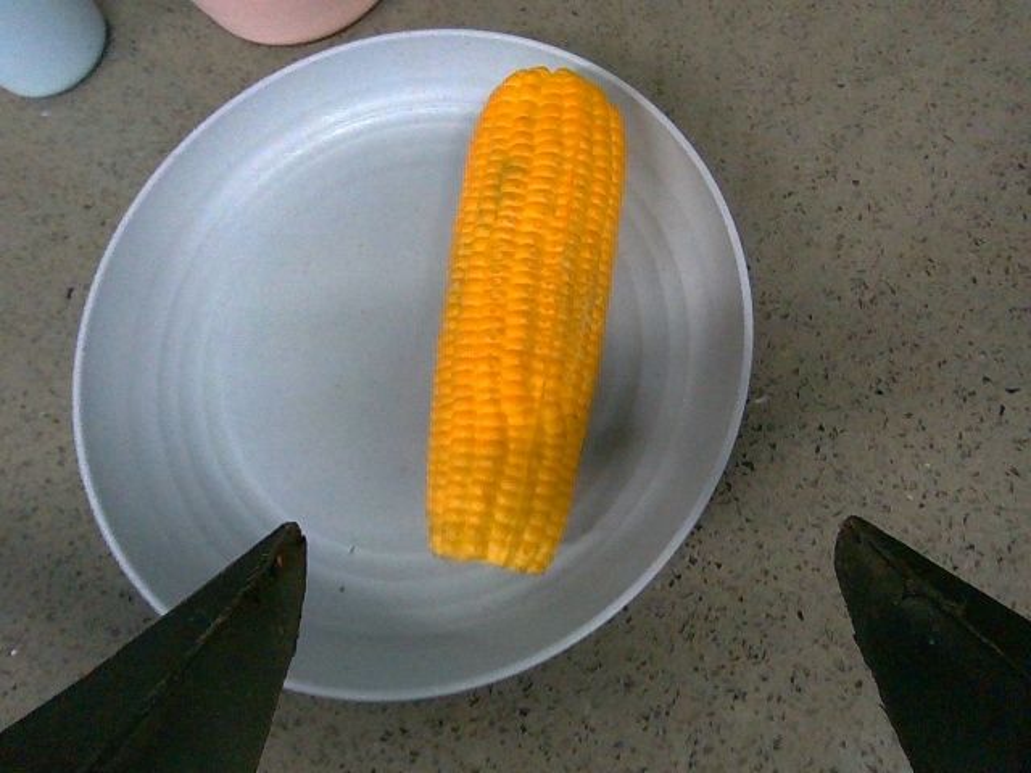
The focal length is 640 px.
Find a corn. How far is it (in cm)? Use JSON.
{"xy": [525, 314], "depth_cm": 17.5}
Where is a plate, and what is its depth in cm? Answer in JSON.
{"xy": [242, 355], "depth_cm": 23.5}
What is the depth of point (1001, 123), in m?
0.224
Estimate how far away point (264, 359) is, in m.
0.234
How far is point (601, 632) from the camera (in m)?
0.198
